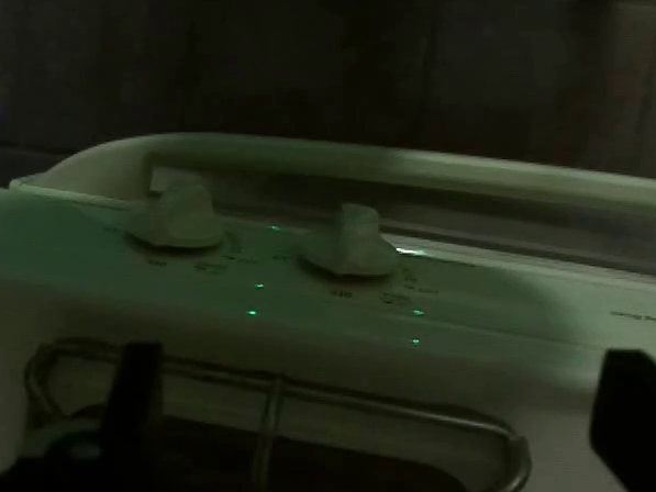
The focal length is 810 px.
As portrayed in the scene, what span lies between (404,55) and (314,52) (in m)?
0.128

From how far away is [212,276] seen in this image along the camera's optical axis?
36.9 cm

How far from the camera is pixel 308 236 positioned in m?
0.407

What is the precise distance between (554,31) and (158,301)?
38.40 inches

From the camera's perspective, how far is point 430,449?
0.344 m

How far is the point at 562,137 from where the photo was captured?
1205mm

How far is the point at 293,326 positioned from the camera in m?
0.339

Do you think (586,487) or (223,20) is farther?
(223,20)

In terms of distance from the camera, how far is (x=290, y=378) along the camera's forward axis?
341 millimetres

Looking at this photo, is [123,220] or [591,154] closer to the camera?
[123,220]

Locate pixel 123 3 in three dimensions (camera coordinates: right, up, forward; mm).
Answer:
(-303, 358, 1186)

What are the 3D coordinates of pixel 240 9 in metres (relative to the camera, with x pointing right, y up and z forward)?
(-0.129, 0.342, 1.181)

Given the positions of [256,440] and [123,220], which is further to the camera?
[123,220]

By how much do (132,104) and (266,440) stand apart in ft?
3.218

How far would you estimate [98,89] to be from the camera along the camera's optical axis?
1210mm

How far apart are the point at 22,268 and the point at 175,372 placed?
0.083 metres

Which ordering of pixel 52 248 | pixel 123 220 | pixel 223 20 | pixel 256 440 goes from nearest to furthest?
pixel 256 440, pixel 52 248, pixel 123 220, pixel 223 20

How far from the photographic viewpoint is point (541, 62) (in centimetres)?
118.8

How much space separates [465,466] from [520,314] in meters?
0.079

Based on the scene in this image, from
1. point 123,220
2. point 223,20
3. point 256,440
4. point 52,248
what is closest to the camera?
point 256,440

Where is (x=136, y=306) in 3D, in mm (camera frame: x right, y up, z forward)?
(-82, -26, 338)

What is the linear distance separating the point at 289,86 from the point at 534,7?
350mm

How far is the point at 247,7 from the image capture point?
1180 millimetres
